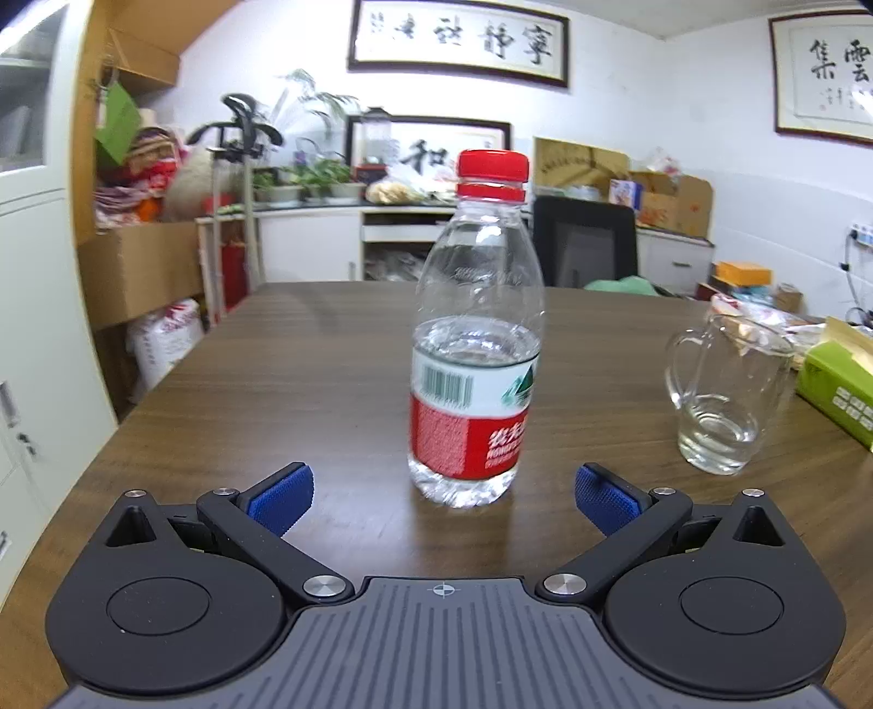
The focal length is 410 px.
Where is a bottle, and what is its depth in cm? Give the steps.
Pixel: (477, 336)
Endpoints: (416, 323), (542, 334)
Span in the image = sqrt((542 - 416)**2 + (334 - 323)**2) = 126 px
Physical span ~ 5.6 cm
Distance from the camera = focal length * physical span / span in the image = 410 * 5.6 / 126 = 18.2 cm
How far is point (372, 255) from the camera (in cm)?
160.2
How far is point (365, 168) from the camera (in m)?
1.56
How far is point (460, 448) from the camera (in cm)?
18.7
